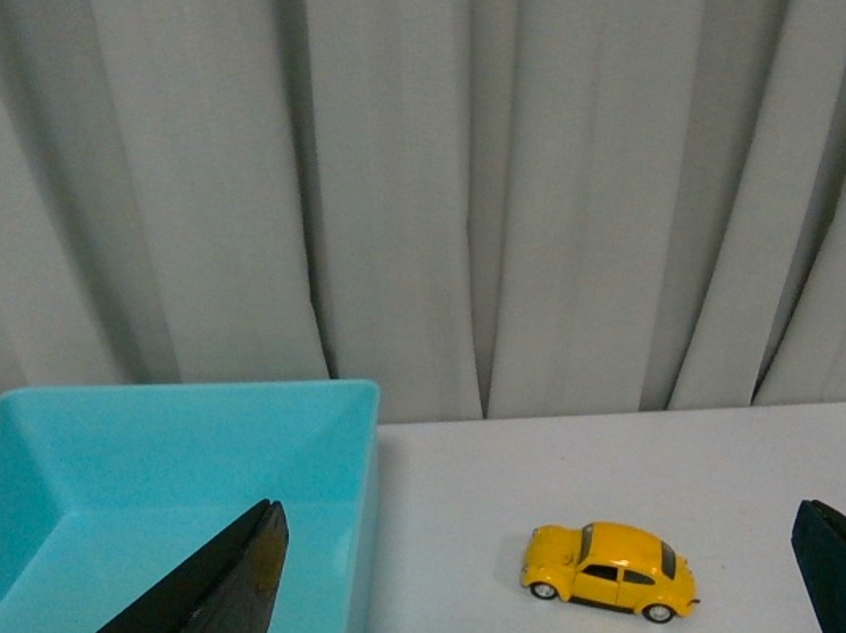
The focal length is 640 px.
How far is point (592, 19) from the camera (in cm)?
37.2
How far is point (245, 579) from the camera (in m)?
0.08
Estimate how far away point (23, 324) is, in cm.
46.9
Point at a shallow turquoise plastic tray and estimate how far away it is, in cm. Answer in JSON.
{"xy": [97, 486], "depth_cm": 44.4}
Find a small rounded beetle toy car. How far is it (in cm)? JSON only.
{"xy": [605, 565], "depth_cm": 37.3}
